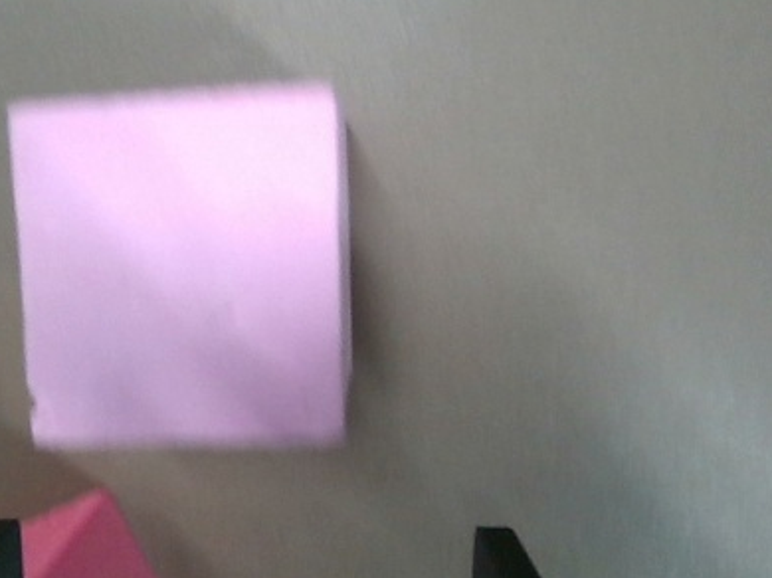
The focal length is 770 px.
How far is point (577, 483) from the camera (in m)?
0.20
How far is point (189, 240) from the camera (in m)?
0.14
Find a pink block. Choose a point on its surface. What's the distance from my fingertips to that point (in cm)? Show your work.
Where the fingertips would meet: at (249, 565), depth ≈ 16.4 cm
Pink block: at (183, 216), depth ≈ 13.7 cm
Forward = object depth - fingertip depth = 13.7 - 16.4 = -2.7 cm
Right of the fingertips ≈ -1.0 cm
Down from the fingertips ≈ -7.3 cm
Total distance = sqrt(forward^2 + right^2 + down^2) = sqrt((-2.7)^2 + (-1.0)^2 + (-7.3)^2) = 7.8 cm
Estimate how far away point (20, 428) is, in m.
0.21
